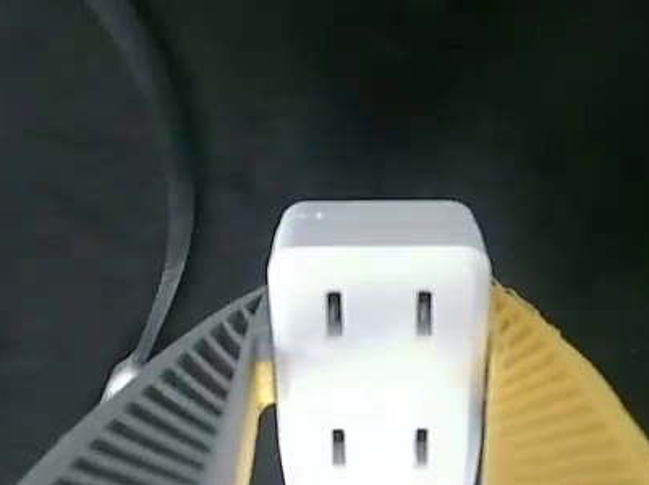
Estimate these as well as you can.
Q1. Less than 30 cm from the camera: is that where the white outlet socket located at (376,377) is? Write 1 for yes and 0 for no.
A1. 1

Q2. What's the distance between the surface at (76,417) and the white outlet socket located at (376,377)? I need it in centimetres. Reply in plain English.
A2. I'd say 11.8 cm.

Q3. the surface at (319,380) or the surface at (504,283) nearer to camera
Reply in plain English.
A3. I'd say the surface at (319,380).

Q4. depth of the surface at (76,417)
I need it in centimetres. Reply in plain English.
A4. That's 20.6 cm.

Q5. Estimate the distance between the camera and the surface at (224,220). I need it in centimetres. Reply in plain English.
A5. Approximately 17.9 cm.

